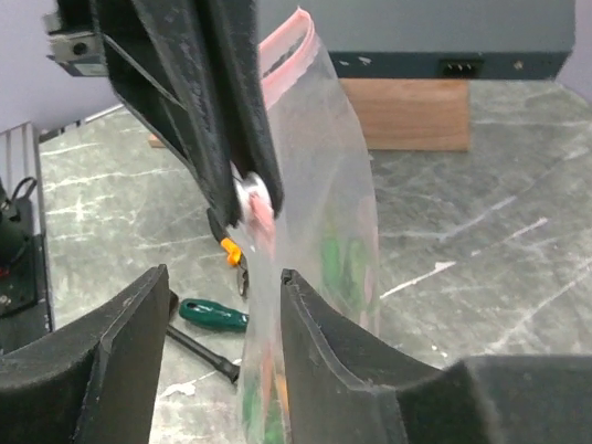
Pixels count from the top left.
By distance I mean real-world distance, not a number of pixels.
Kindly provide the distance between the point at (242,135) and the point at (409,40). Tell me briefly.
Somewhere around 27.3 centimetres.
How far back from the lens is the point at (41,196)? Tell me briefly.
Estimated at 67.6 centimetres.
So how far away from us is the point at (409,40) in this picture? Tell me briefly.
Close to 37.6 centimetres.
How far are the point at (497,270) and the point at (128,51) from each other? Tell me briefly.
approx 44.7 centimetres
camera distance: the point at (497,270) less than the point at (242,135)?
nope
I need to know: is the point at (83,281) over 24 centimetres from the camera?
yep
Is the separation between the point at (128,51) and the camera under 8.3 centimetres?
nope
